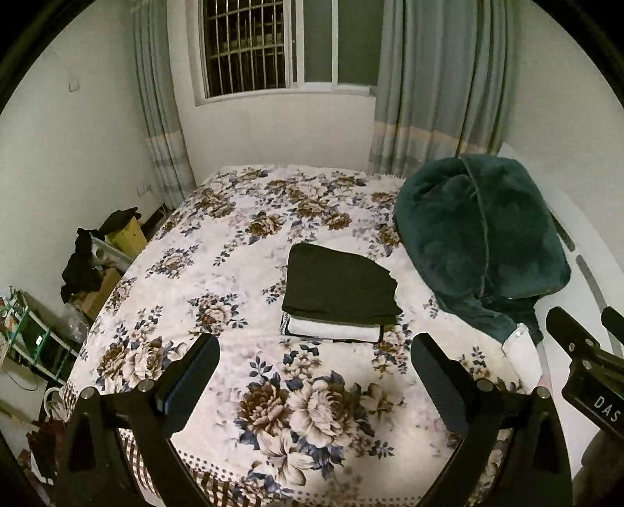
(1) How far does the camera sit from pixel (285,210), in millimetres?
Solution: 1044
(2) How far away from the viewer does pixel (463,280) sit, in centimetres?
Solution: 69.2
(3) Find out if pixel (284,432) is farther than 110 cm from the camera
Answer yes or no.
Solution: no
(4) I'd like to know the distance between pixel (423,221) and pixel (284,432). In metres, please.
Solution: 0.802
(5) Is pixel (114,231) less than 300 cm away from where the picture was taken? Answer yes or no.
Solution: yes
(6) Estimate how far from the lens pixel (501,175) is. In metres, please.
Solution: 0.697
